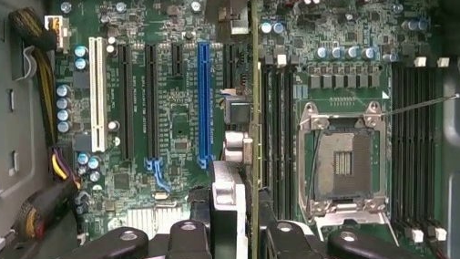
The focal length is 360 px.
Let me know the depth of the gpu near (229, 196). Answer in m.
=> 0.129 m
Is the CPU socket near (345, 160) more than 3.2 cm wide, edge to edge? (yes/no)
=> yes
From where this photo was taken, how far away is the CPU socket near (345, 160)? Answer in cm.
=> 30.0 cm
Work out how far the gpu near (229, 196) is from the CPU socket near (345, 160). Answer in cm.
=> 20.3 cm
